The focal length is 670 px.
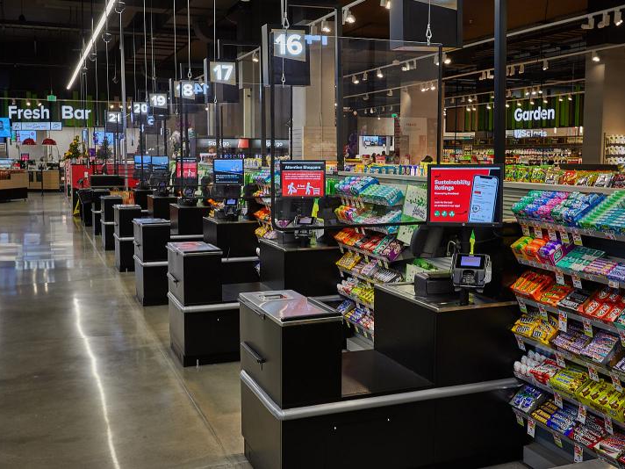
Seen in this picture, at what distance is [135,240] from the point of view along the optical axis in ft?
27.7

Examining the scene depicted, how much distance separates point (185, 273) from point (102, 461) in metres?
1.99

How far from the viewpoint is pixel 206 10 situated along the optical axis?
1862 cm

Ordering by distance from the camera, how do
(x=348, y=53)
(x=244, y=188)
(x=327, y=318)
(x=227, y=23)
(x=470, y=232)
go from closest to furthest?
(x=327, y=318) < (x=470, y=232) < (x=348, y=53) < (x=244, y=188) < (x=227, y=23)

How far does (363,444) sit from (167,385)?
2364mm

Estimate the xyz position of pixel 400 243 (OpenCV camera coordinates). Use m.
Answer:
(0.65, 0.07, 4.93)

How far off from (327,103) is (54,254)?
22.9 feet

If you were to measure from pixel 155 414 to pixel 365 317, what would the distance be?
69.3 inches

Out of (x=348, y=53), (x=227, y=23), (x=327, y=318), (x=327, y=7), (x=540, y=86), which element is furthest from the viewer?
(x=540, y=86)

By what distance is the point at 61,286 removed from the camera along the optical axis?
937 cm

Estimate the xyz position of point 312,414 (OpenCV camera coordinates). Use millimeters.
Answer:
(2, 899, 3340)

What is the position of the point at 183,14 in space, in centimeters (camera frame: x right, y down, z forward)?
(-365, -620, 1881)

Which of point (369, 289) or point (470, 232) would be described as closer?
point (470, 232)

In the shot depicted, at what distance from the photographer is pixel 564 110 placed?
22.2m

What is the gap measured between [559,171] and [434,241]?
366 cm

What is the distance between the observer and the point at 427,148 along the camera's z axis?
372 inches

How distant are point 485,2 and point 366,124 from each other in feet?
19.4

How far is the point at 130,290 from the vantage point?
29.8ft

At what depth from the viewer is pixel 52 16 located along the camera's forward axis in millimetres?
22175

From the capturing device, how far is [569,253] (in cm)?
345

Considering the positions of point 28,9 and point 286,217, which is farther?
point 28,9

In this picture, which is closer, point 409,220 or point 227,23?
point 409,220

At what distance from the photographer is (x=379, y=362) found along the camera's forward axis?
400cm
